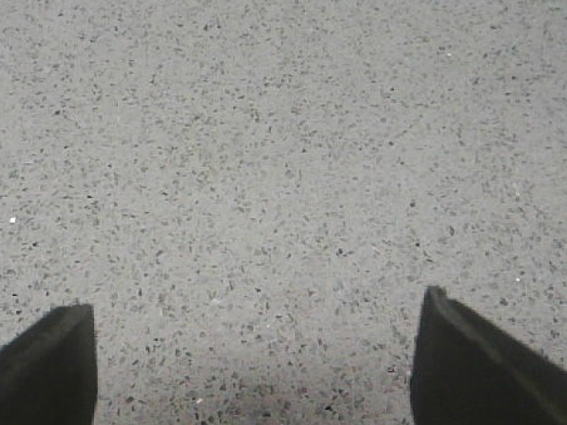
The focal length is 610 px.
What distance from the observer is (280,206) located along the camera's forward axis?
27.4 cm

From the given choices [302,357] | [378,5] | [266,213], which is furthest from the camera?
[378,5]

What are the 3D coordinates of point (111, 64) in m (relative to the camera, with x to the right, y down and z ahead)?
(-0.088, -0.075, 0.308)

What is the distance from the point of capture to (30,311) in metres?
0.248

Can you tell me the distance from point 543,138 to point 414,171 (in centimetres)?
6.4

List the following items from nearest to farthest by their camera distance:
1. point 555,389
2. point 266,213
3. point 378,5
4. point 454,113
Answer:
point 555,389 → point 266,213 → point 454,113 → point 378,5

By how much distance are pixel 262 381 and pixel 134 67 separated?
0.555 ft

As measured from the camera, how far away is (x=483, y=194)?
280mm

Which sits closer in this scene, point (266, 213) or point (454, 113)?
point (266, 213)

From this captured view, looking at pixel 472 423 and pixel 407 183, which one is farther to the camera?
pixel 407 183

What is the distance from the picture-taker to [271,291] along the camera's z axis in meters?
0.255

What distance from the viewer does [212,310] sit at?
0.250 metres

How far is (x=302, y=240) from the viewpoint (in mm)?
267

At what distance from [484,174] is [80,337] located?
0.731 feet

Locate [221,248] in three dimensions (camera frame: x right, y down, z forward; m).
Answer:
(-0.027, 0.016, 0.263)

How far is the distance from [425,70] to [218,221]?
132 millimetres

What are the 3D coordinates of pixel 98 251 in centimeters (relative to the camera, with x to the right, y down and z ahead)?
(-7.9, 1.7, 26.1)

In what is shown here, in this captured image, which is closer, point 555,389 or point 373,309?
point 555,389

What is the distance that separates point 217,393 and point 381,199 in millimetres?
110

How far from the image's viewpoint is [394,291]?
0.844 ft

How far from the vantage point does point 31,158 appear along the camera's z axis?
0.281 meters

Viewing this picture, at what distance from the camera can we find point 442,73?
312 millimetres

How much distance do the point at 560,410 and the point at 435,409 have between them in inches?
1.24
